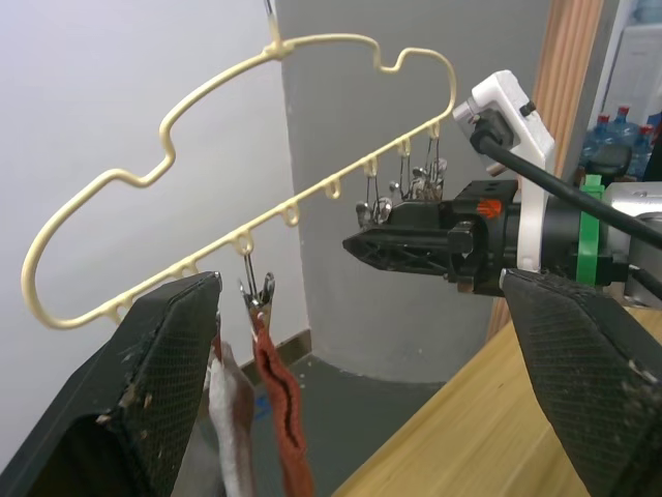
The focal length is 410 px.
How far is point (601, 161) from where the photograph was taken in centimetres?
96.3

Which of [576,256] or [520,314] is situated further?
[576,256]

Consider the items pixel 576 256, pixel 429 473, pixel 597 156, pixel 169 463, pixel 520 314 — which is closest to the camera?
pixel 169 463

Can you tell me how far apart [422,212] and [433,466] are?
0.789 feet

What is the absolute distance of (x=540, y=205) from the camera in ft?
0.639

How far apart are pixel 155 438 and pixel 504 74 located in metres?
0.191

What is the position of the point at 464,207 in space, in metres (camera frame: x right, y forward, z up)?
(0.072, 0.213, 0.019)

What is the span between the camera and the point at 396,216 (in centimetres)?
23.4

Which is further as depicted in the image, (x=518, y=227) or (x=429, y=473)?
(x=429, y=473)

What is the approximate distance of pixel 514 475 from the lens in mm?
329

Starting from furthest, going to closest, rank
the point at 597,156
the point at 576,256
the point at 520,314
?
the point at 597,156 → the point at 576,256 → the point at 520,314

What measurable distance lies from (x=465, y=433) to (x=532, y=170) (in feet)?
0.954

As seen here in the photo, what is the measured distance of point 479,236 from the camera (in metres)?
0.209

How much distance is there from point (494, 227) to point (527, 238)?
16 millimetres

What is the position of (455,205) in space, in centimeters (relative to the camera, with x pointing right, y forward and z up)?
(6.8, 21.6, 2.0)

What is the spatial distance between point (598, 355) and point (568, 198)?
0.346ft

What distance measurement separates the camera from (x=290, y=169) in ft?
3.536

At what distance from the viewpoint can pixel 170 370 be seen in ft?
0.233

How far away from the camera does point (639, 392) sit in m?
0.058

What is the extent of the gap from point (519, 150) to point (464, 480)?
278 millimetres

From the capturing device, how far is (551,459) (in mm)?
339

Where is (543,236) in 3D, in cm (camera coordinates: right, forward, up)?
(10.5, 19.7, 0.3)

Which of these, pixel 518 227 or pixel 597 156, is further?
pixel 597 156
